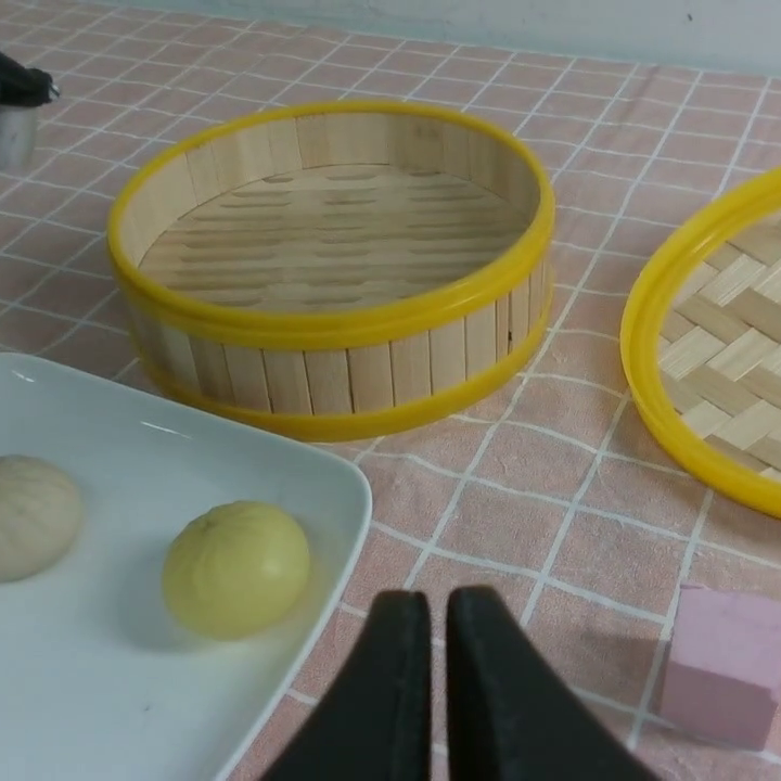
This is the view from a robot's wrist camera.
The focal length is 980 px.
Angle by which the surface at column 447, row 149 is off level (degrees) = 89
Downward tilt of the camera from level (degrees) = 39
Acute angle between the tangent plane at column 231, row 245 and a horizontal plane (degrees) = 4
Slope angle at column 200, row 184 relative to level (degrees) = 83
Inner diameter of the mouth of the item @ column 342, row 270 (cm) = 20.9
